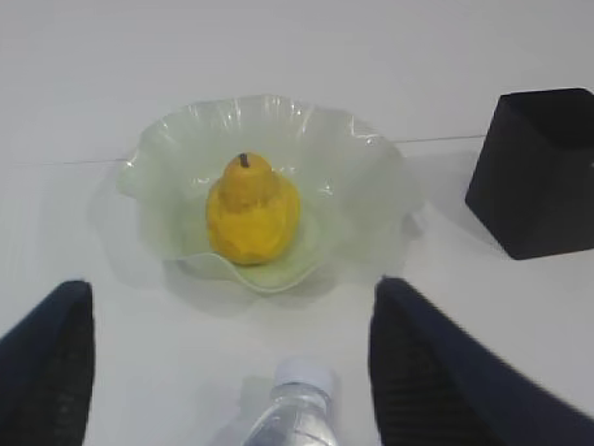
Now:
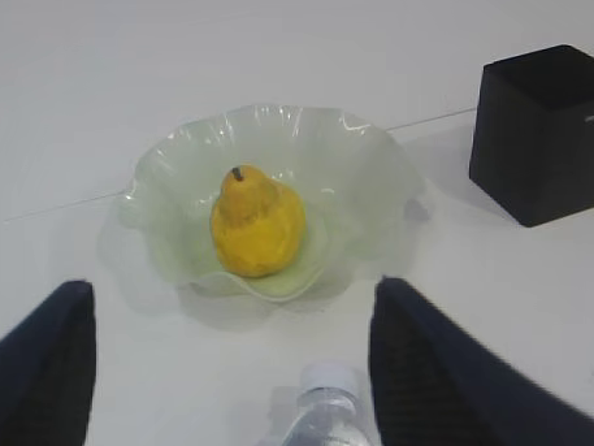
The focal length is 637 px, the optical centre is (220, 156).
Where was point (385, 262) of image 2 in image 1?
[374, 269]
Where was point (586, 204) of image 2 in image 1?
[576, 247]
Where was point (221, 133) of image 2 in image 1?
[229, 117]
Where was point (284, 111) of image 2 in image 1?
[295, 106]
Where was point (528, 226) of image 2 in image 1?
[516, 259]
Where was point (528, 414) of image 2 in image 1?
on the gripper
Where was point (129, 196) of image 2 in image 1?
[129, 164]
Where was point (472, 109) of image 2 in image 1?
[479, 136]
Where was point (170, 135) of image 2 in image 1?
[178, 111]
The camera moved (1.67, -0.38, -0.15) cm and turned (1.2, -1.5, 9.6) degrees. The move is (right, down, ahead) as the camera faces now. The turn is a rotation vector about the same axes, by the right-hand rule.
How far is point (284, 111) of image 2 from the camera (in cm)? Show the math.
In image 1: (295, 106)
Lens distortion: small
Corrected for the turn = (295, 106) rotated by (-1.2, 1.5, -9.6) degrees = (303, 106)
Parallax in x = 303 - 284 = 19 px
Pixels from centre = 303 - 220 = 83 px
Depth = (focal length · move right - pixels from centre · move ahead) / parallax = (637 · 1.67 - 83 · (-0.15)) / 19 = (1063.79 - (-12.45)) / 19 = 1076.24 / 19 = 56.6 cm
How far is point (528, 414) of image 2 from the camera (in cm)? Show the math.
In image 1: it moves with the camera, so can't triangulate
Estimated depth ≈ 7.6 cm
